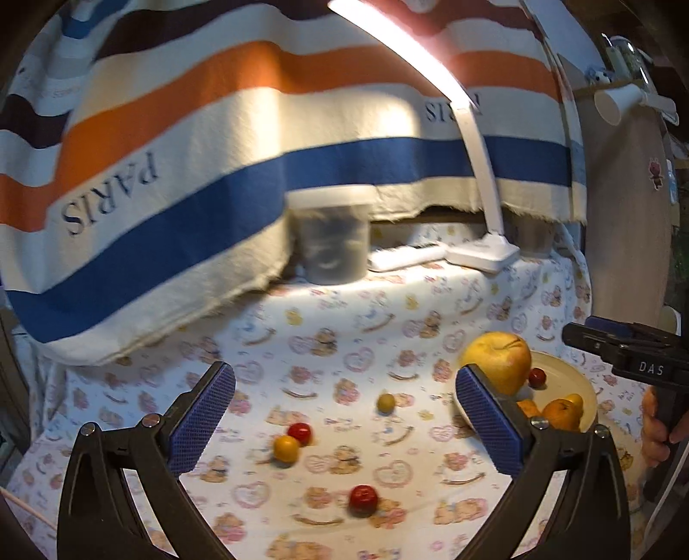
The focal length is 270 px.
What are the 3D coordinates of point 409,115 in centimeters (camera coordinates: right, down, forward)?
(8.8, -22.9, 29.0)

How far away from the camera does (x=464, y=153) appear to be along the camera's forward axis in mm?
349

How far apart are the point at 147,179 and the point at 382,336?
307 mm

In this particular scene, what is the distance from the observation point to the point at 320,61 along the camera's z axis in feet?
0.829

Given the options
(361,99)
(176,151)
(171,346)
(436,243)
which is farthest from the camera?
(436,243)

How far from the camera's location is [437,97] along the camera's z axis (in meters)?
0.331

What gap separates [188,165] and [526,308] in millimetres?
486

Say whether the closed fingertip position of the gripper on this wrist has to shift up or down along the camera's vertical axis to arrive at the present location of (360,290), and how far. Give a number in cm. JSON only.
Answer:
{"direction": "up", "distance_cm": 3.2}

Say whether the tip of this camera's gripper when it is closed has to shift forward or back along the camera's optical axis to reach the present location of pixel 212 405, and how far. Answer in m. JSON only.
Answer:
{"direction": "back", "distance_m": 0.045}

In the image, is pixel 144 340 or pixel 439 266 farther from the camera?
pixel 439 266

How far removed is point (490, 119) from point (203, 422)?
43.1 cm

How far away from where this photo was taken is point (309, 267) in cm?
30.3

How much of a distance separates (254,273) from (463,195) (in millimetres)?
335

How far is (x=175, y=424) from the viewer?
0.062 meters

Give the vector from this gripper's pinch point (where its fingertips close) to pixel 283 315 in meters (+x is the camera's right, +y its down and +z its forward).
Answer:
(-0.063, -0.006, 0.142)

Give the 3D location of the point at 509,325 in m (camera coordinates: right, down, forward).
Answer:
(0.257, 0.058, 0.349)

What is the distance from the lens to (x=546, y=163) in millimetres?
262

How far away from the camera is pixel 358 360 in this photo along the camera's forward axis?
1.011 ft

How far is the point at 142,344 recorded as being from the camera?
20.2 centimetres

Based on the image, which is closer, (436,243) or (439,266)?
(439,266)

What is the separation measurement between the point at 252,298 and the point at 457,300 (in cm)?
24.5

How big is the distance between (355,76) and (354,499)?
1.491 ft

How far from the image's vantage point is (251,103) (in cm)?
19.5

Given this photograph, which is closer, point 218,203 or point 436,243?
point 218,203

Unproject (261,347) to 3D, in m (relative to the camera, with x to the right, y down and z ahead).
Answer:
(-0.090, 0.066, 0.278)

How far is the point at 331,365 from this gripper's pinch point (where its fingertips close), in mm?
182

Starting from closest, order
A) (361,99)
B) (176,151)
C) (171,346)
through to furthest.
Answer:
(176,151) → (171,346) → (361,99)
